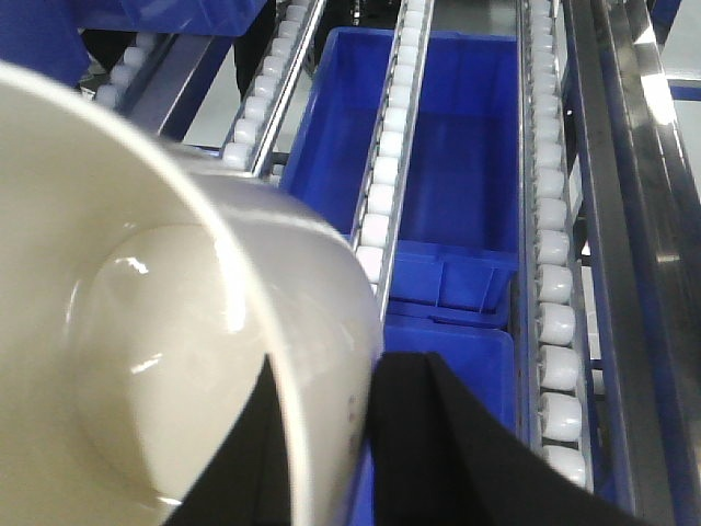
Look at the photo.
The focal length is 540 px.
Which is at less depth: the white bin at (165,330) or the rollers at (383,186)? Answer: The white bin, I think.
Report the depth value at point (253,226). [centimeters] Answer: 8.6cm or so.
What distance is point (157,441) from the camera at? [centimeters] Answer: Estimated at 17.0cm.
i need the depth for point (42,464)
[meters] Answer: Close to 0.158m.
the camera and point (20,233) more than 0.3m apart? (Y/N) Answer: N
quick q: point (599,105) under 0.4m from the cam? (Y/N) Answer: N
